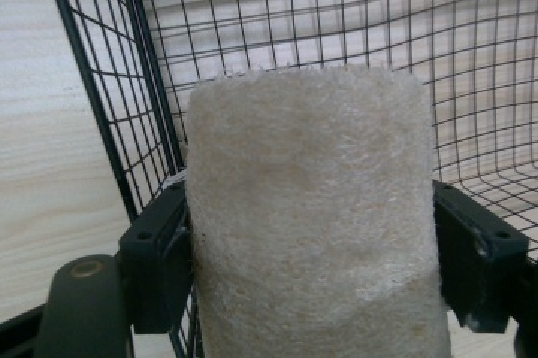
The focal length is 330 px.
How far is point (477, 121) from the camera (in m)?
0.20
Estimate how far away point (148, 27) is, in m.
0.15
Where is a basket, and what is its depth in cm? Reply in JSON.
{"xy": [496, 54], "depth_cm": 18.8}
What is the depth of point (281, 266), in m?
0.07
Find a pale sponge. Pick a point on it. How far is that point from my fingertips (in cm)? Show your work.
Where the fingertips would meet: pixel (304, 200), depth: about 11.4 cm
Pale sponge: pixel (308, 176), depth: about 6.5 cm
Forward = object depth - fingertip depth = 6.5 - 11.4 = -4.9 cm
Right of the fingertips: about -0.3 cm
Down from the fingertips: about -0.8 cm
Total distance = sqrt(forward^2 + right^2 + down^2) = sqrt((-4.9)^2 + (-0.3)^2 + (-0.8)^2) = 5.0 cm
